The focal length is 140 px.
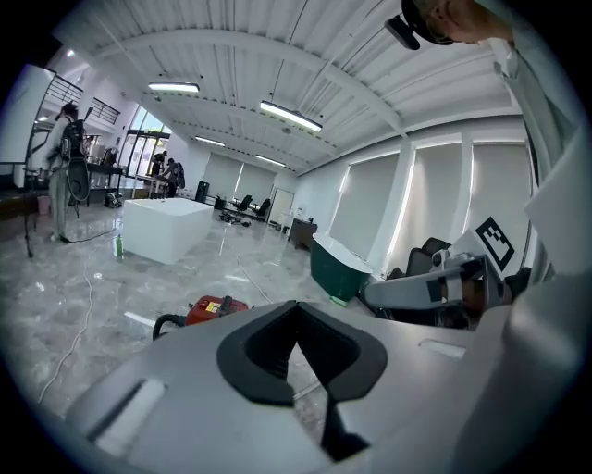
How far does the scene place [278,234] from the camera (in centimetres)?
484.4

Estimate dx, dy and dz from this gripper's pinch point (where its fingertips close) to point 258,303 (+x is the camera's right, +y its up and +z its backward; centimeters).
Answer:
(-36.4, -61.4, -113.9)

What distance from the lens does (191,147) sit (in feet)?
14.45

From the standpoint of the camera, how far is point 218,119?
3.08m

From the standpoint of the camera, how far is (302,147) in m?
3.98

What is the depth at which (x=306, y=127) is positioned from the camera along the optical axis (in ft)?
9.04

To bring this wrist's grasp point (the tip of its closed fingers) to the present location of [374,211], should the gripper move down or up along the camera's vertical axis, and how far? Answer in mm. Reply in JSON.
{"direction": "up", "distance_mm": 477}

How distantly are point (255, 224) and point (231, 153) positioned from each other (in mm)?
3165

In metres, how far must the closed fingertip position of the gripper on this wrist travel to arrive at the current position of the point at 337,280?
1.83

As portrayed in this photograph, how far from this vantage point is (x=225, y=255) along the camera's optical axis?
6.429 feet

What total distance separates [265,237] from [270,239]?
18.0cm

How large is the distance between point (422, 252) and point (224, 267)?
2203mm

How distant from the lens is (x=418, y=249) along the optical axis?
3.483 feet

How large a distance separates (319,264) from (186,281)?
1717 millimetres

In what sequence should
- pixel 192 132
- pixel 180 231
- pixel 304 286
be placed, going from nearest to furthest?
1. pixel 180 231
2. pixel 304 286
3. pixel 192 132

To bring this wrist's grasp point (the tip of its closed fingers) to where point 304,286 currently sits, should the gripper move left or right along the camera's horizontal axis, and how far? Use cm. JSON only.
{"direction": "right", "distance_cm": 12.6}

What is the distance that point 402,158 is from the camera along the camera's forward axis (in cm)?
171.1

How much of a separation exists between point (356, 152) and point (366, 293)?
3769mm

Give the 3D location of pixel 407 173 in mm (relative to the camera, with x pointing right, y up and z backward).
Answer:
(1689, 920, -1660)

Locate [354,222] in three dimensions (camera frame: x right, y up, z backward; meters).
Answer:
(1.238, 0.249, -2.756)

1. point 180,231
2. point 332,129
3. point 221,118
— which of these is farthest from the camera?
point 221,118

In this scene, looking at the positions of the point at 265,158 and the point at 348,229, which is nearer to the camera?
the point at 348,229

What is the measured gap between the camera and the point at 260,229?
15.724 ft

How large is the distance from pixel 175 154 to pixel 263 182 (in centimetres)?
390.8

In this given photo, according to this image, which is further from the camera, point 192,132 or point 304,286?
point 192,132

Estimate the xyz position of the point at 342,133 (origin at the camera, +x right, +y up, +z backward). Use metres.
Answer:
(1.048, 2.227, -2.588)

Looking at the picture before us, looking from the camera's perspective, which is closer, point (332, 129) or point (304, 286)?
point (304, 286)
